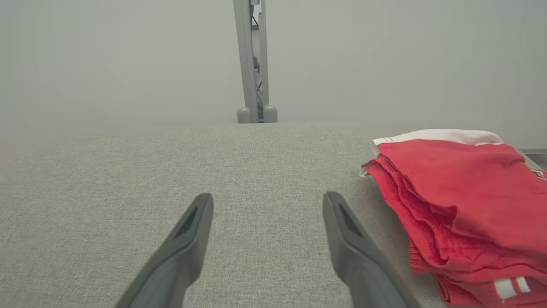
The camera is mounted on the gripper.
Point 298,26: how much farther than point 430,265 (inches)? Something like 19.8in.
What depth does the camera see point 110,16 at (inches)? Somewhere near 25.8in.
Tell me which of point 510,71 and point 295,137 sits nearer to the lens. Point 295,137 is nearer the lens.
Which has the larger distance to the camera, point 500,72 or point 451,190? The more distant is point 500,72.
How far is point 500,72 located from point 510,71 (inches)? They're about 1.0in apart.
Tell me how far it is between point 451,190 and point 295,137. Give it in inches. 8.9in or so.
